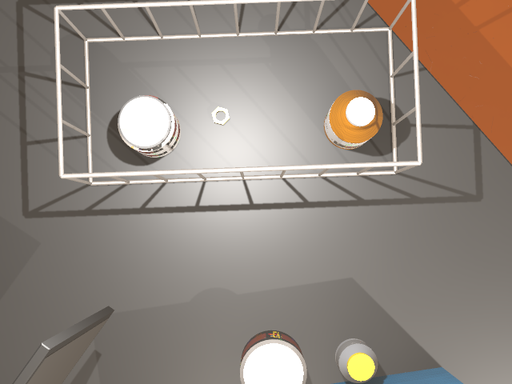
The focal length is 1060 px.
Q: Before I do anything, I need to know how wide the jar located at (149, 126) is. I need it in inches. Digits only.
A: 2.4
